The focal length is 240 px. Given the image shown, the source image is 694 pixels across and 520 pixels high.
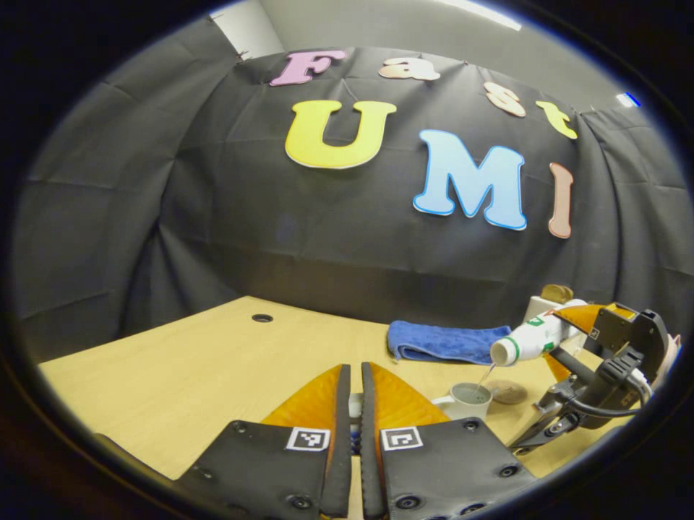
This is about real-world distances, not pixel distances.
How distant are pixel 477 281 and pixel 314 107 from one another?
2.831 feet

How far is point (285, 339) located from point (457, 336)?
438 millimetres

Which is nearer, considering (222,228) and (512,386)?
(512,386)

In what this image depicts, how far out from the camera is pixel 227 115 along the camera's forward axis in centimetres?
64.4

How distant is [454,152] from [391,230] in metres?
0.38

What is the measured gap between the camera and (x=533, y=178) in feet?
1.90

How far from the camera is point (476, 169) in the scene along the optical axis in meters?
0.61

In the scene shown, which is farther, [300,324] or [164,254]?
[164,254]

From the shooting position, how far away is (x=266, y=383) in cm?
29.7

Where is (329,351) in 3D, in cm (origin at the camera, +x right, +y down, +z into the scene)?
(-3.9, 21.9, 46.0)

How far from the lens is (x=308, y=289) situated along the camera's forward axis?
0.71 meters

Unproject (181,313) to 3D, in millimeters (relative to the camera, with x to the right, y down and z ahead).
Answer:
(-638, 224, 706)

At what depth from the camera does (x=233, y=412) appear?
208 mm

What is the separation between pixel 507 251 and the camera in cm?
61.4

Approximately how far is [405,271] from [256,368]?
492mm

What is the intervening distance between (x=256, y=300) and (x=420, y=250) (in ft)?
1.80

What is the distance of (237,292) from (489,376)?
803mm

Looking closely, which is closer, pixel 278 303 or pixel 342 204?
pixel 342 204

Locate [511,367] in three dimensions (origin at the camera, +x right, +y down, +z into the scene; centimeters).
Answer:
(38.7, 28.8, 39.3)

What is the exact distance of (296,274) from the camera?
71.0 centimetres

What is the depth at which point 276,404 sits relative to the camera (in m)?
0.25
